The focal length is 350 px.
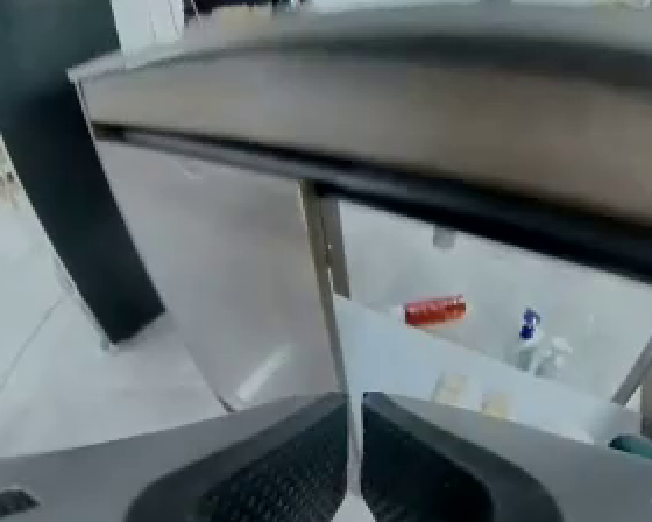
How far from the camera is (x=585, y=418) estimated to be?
464 mm

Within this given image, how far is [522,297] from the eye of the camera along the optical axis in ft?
3.28

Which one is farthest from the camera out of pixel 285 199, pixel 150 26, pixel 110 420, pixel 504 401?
pixel 150 26

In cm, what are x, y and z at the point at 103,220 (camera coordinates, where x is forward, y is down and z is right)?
(87.9, -9.8, -60.0)

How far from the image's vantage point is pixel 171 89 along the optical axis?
0.23 m

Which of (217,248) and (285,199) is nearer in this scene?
(285,199)

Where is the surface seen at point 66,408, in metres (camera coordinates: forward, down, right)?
(0.836, 0.411, -0.705)

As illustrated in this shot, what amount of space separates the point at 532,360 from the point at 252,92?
77.4 cm

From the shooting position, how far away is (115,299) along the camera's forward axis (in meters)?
0.97

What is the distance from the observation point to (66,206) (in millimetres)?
792

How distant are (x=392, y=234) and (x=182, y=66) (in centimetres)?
122.4

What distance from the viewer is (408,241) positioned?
1331mm

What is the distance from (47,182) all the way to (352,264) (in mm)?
957

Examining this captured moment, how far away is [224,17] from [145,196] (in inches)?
36.67

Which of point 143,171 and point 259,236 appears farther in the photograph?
point 143,171

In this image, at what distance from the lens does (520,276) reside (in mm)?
1071

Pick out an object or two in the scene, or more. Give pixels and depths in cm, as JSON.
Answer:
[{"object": "blue-capped bottle", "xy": [527, 327], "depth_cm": 69.1}, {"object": "white shelf", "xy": [394, 355], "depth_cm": 65.0}]

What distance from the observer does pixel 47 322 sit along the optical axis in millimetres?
1141
